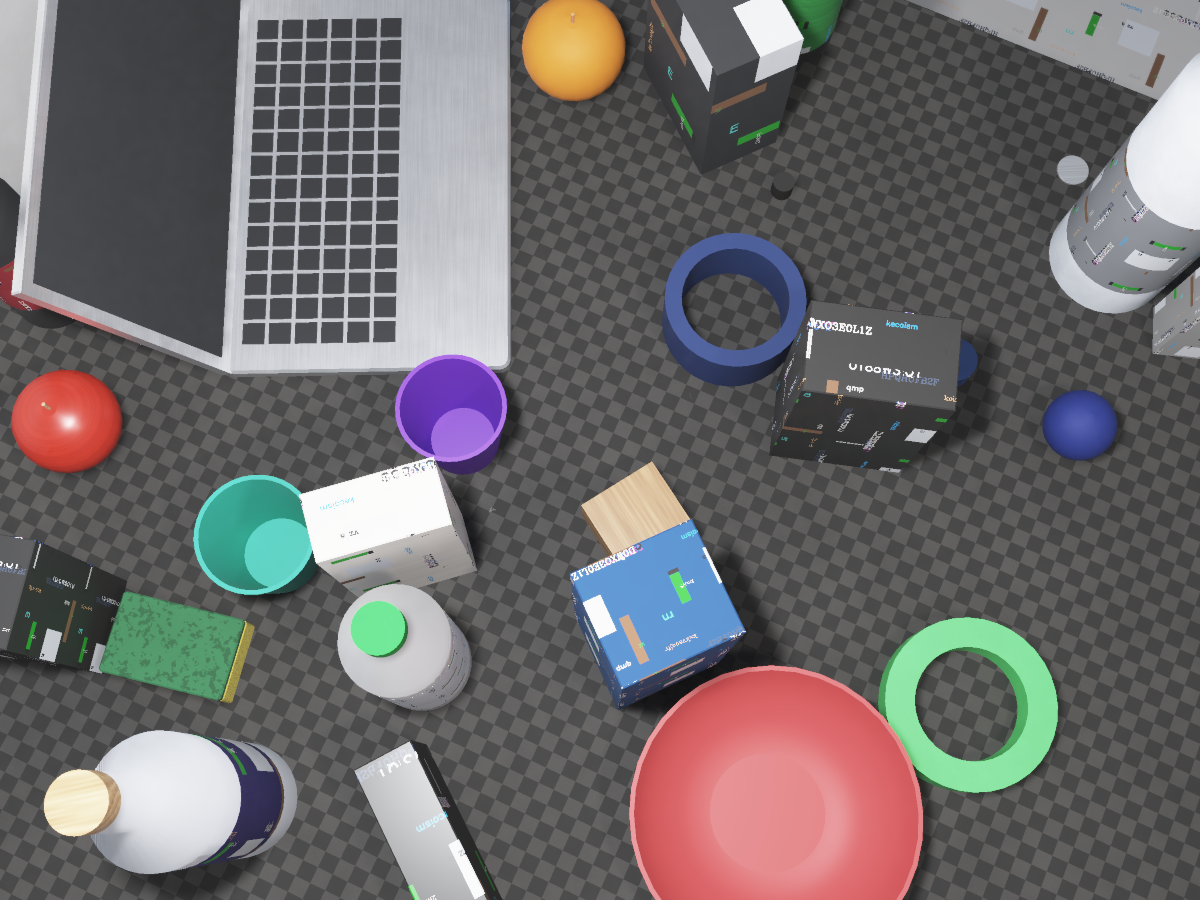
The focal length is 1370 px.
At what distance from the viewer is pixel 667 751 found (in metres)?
0.91

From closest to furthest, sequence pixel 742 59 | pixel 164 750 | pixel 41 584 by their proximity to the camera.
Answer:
pixel 164 750 → pixel 41 584 → pixel 742 59

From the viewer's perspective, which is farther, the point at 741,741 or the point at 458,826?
the point at 741,741

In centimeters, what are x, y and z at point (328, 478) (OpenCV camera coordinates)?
(-19.5, 2.0, 98.2)

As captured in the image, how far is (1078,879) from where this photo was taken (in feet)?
3.00

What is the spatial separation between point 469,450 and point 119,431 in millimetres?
244

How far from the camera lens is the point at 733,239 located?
0.97 metres

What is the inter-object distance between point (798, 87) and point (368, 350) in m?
0.39

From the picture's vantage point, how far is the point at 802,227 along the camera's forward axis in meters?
1.03

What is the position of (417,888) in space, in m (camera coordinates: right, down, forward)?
(-0.111, 0.267, 0.832)

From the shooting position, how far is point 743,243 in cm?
97.4

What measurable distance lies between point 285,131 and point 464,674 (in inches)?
17.08

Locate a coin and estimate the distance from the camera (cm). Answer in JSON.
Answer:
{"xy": [1072, 170], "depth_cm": 103.8}

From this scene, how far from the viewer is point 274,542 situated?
96.6 centimetres

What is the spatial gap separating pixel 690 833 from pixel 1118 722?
305mm

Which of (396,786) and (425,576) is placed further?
(425,576)

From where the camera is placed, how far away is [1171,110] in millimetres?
804

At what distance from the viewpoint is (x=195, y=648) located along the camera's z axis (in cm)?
92.0
